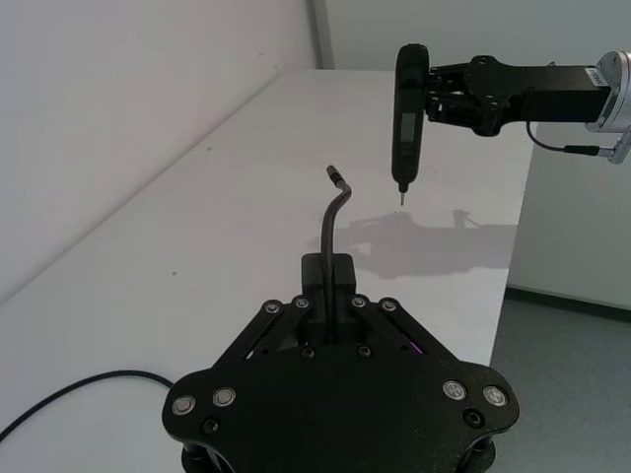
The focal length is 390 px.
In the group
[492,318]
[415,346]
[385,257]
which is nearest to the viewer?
[415,346]

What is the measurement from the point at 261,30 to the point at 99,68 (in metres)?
0.356

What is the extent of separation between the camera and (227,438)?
89mm

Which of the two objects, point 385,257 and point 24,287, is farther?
point 24,287

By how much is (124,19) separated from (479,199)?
1.615ft

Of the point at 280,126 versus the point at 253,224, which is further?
the point at 280,126

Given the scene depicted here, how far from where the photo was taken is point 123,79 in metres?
0.509

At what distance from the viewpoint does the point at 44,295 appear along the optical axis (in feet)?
1.440

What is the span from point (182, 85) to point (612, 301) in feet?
3.860

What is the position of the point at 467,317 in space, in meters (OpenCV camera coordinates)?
(0.131, 0.066, 0.334)

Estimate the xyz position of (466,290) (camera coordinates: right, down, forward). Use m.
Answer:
(0.138, 0.045, 0.355)

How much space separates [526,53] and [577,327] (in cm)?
76.6

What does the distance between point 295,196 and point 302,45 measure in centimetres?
52.5

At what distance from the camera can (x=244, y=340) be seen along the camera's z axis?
13.0 centimetres

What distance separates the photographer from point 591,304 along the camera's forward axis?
1115mm

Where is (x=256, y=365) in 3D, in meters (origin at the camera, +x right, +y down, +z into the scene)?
(-0.016, 0.034, 0.108)

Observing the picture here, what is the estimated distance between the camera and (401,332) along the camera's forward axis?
0.134 metres

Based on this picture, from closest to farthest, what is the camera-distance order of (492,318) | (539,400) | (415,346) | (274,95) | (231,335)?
(415,346)
(492,318)
(231,335)
(274,95)
(539,400)

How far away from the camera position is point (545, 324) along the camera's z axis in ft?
3.577

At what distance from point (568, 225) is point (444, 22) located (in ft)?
1.878

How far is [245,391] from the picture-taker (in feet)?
0.328

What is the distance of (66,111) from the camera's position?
1.494 ft

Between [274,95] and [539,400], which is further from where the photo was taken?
[539,400]
